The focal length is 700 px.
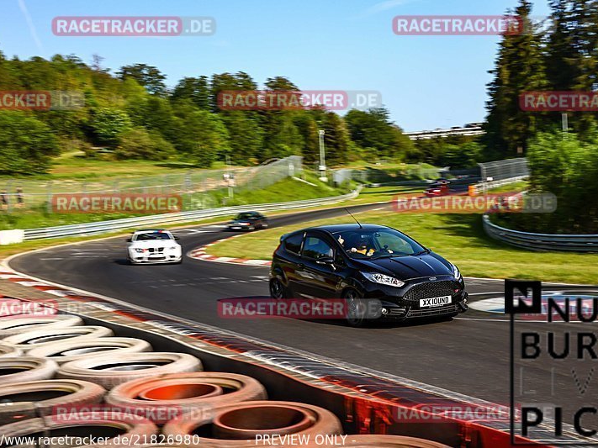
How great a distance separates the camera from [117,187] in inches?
1989

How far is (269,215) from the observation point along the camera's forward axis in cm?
5804

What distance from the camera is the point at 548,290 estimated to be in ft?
44.0

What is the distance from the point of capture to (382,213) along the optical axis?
159ft

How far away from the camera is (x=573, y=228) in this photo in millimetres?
32649

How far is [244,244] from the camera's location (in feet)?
108

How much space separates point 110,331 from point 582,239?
72.6ft

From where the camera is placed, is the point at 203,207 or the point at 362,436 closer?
the point at 362,436

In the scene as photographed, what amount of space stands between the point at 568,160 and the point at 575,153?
622 mm

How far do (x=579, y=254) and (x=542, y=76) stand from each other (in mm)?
59044

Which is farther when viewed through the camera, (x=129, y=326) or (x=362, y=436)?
(x=129, y=326)

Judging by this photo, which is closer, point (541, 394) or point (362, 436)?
point (362, 436)

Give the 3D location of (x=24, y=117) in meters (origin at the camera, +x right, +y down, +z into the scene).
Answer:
(-27.09, -10.55, 68.77)

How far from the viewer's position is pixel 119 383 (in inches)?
228

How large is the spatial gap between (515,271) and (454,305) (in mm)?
9197

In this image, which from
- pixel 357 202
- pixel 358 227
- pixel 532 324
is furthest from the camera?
pixel 357 202

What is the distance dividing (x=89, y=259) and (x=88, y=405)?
2228 centimetres

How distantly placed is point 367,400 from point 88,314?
18.7 ft

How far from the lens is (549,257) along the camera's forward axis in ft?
81.8

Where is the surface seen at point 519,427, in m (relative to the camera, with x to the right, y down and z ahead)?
(1.31, 1.21, 4.13)

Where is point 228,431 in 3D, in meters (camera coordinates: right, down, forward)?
(-0.44, 1.29, 4.33)

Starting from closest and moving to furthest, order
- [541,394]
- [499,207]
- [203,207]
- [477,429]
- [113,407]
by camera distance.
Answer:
[477,429] < [113,407] < [541,394] < [499,207] < [203,207]

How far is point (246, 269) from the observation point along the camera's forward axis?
21.0 metres
